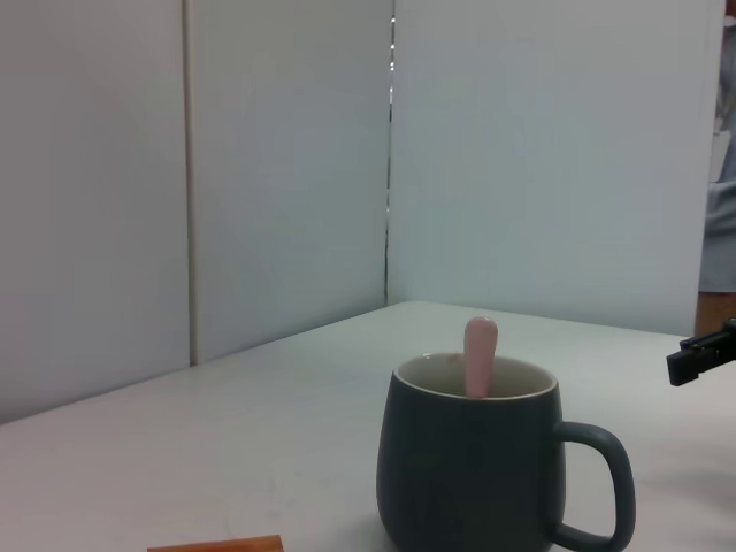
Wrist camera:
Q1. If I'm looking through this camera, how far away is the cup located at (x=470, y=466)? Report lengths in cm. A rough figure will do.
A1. 30 cm

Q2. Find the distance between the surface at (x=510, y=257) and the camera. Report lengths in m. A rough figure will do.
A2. 0.93 m

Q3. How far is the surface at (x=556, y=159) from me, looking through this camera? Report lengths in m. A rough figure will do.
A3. 0.88 m

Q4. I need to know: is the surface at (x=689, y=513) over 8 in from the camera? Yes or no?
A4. Yes

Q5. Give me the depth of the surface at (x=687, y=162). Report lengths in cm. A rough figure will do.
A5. 81 cm

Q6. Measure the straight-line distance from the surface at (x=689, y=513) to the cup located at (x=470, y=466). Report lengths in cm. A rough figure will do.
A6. 17 cm

